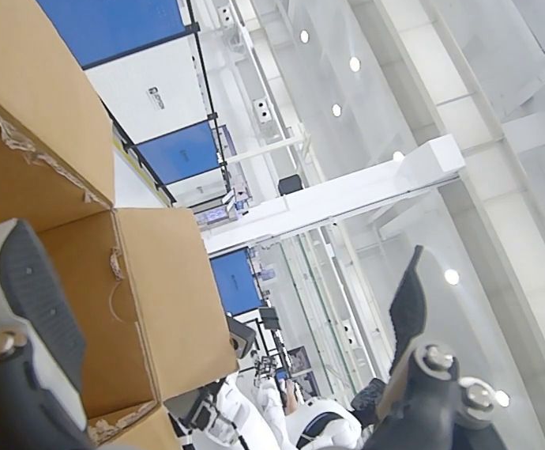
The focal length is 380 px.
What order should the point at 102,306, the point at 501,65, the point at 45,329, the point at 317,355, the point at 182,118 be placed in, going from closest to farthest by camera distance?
the point at 45,329 < the point at 102,306 < the point at 182,118 < the point at 501,65 < the point at 317,355

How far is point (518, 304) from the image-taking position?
194.53 inches

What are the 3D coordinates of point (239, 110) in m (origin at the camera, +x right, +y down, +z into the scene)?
(-0.614, -2.166, 7.138)

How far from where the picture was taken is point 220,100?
7058 millimetres

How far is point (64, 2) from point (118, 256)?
8.498 feet

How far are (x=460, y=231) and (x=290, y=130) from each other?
3.646 meters

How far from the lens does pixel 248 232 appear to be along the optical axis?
5887mm

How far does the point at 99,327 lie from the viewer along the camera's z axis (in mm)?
400

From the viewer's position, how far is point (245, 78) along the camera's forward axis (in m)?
7.250

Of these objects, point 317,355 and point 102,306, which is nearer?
point 102,306

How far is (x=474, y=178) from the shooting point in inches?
190.37

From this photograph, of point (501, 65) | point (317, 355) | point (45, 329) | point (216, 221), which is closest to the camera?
point (45, 329)

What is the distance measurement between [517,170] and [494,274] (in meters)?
1.355

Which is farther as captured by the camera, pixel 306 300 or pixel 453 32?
pixel 306 300

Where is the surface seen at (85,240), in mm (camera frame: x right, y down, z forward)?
(-219, 18, 422)

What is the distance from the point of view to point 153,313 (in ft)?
1.403

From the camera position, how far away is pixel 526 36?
4415 millimetres

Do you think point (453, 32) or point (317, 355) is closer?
point (453, 32)

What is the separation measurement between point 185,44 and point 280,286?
5.385 m

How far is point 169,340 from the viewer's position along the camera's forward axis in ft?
1.415

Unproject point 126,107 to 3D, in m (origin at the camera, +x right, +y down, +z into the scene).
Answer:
(-1.366, -1.110, 3.424)

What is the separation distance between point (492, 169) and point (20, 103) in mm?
5454

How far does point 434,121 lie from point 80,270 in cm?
562.3
